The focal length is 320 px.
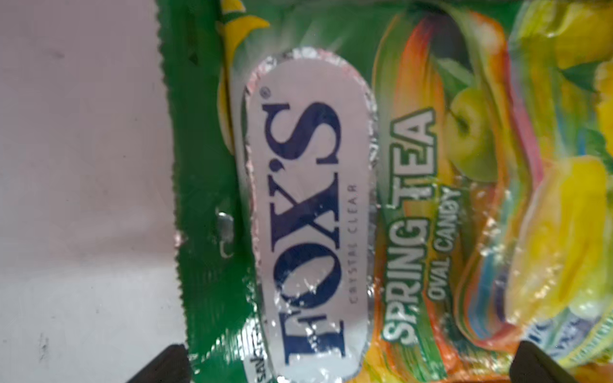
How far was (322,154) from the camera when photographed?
0.262 ft

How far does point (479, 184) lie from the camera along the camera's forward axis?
81 millimetres

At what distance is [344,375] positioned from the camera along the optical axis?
0.102m

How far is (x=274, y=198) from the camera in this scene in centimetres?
8.3

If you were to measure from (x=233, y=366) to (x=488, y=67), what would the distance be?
0.102m

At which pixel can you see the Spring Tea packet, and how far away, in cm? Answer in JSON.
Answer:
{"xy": [380, 197], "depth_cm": 8.3}

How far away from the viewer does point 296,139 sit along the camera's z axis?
7.9 centimetres

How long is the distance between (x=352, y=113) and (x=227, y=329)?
2.49 inches

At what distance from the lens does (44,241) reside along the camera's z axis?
0.126 m

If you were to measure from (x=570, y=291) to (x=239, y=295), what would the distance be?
9.9 centimetres

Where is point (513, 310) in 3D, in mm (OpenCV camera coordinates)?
(63, 33, 92)

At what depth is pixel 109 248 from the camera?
12.6 centimetres

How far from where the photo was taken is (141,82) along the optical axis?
0.106 meters

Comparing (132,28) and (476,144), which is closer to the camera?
(476,144)

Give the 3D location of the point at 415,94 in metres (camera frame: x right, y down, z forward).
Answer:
(0.027, -0.023, 0.077)

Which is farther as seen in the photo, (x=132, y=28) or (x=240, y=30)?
(x=132, y=28)

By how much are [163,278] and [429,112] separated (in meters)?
0.110

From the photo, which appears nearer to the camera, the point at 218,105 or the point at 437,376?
the point at 218,105
